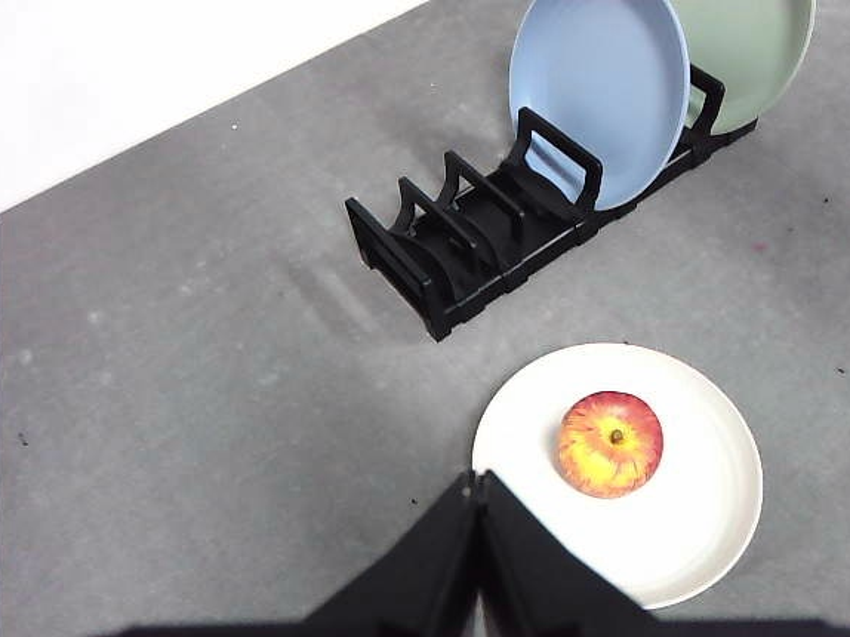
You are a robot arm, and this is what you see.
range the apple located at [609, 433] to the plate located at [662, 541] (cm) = 8.2
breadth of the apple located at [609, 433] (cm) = 7.1
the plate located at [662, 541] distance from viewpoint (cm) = 46.5
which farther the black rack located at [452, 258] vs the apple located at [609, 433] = black rack
